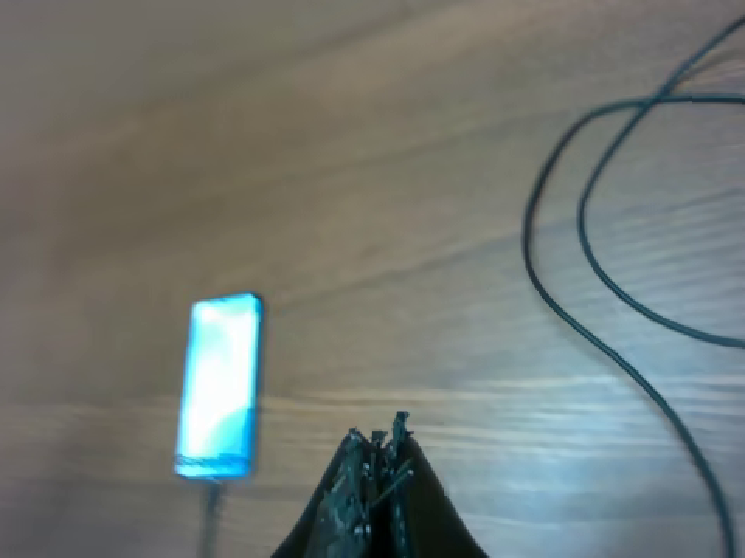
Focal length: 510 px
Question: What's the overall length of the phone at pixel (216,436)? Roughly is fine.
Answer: Approximately 157 millimetres

